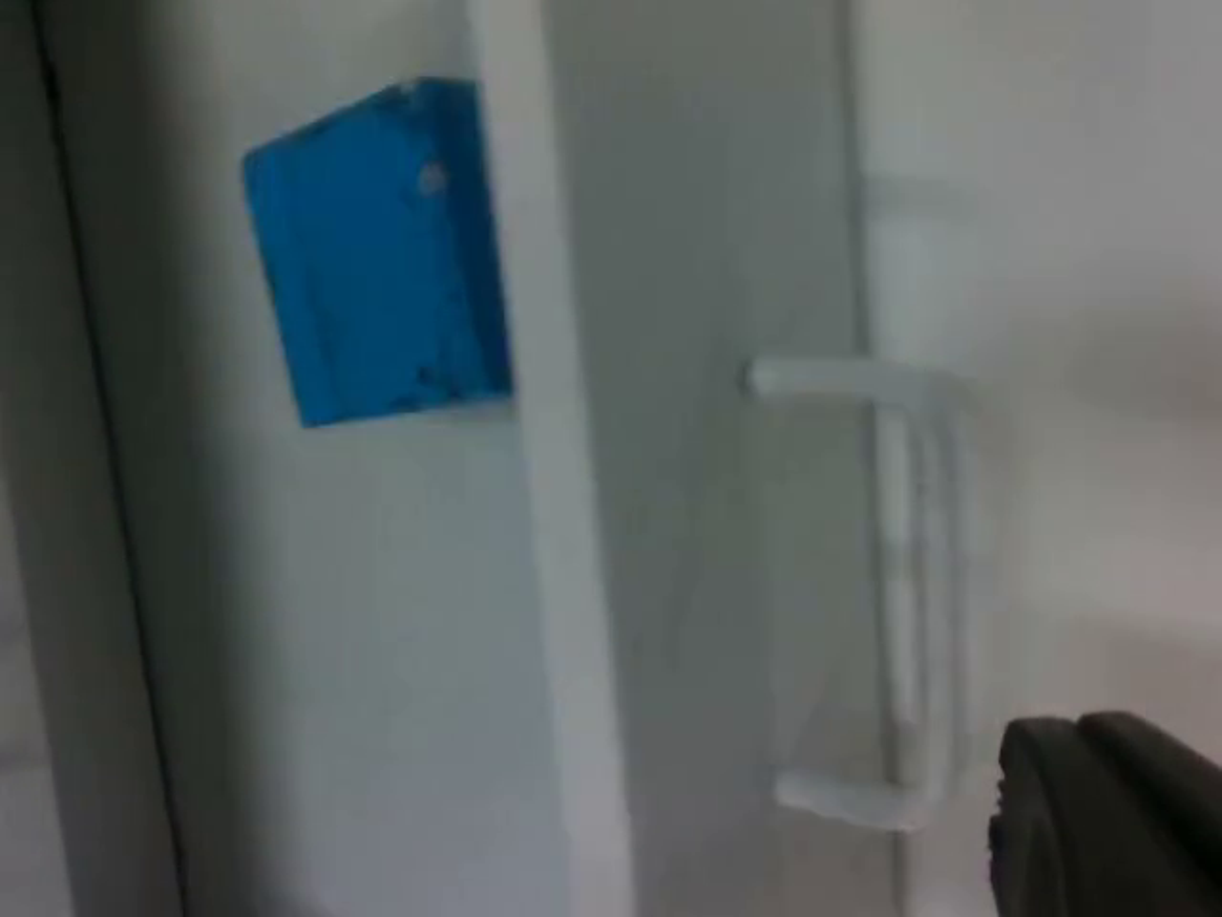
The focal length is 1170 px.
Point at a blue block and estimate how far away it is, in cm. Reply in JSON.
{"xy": [379, 251], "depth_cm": 20.1}
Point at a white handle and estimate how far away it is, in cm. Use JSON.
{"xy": [938, 583], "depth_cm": 20.2}
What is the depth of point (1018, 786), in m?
0.112
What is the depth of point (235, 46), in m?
0.275
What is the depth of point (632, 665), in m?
0.164
